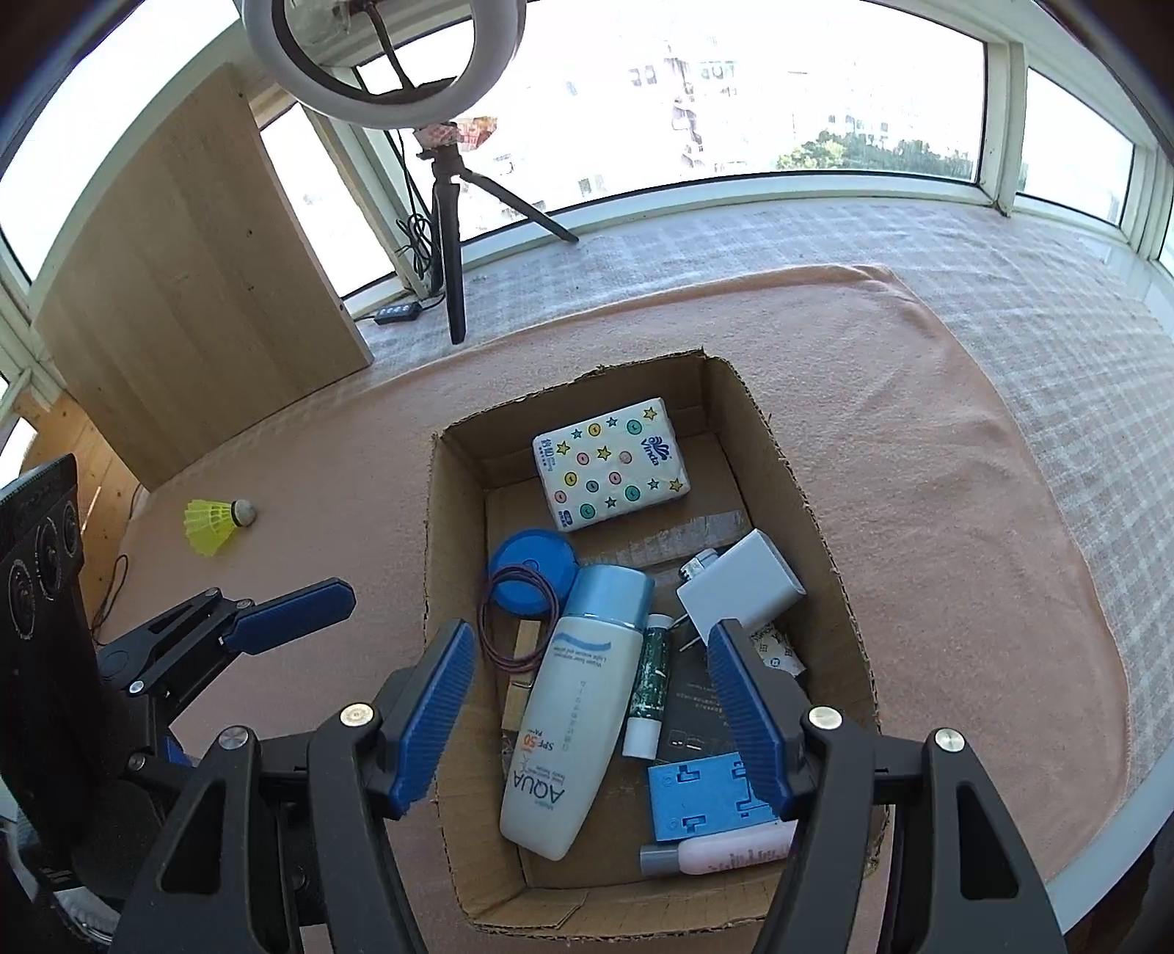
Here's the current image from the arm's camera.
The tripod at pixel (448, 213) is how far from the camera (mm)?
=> 340 mm
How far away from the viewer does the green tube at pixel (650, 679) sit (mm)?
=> 195 mm
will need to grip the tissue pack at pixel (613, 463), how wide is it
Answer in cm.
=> 5.4 cm
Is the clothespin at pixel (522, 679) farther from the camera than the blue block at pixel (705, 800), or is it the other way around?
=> the clothespin
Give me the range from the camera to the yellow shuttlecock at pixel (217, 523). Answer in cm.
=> 33.8 cm
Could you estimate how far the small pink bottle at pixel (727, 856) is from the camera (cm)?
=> 14.4 cm
